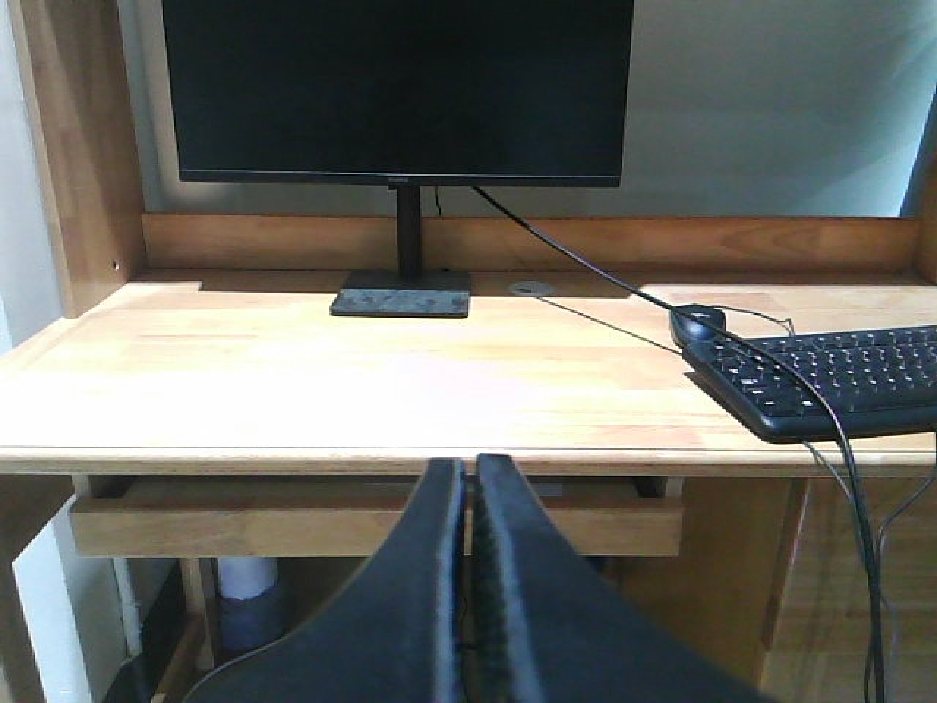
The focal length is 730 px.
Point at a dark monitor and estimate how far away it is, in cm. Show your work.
Pixel: (397, 88)
Opposite edges: (177, 157), (622, 157)
Apparent size = 622 - 177 = 445 px
Actual size ≈ 54.1 cm
Depth = focal length * actual size / apparent size = 730 * 54.1 / 445 = 88.7 cm
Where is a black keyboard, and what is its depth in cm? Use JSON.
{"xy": [835, 381], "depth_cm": 69.6}
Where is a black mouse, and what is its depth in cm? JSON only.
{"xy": [702, 324], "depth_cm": 80.6}
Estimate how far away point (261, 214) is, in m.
1.045
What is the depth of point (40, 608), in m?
0.932
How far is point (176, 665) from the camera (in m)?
1.176
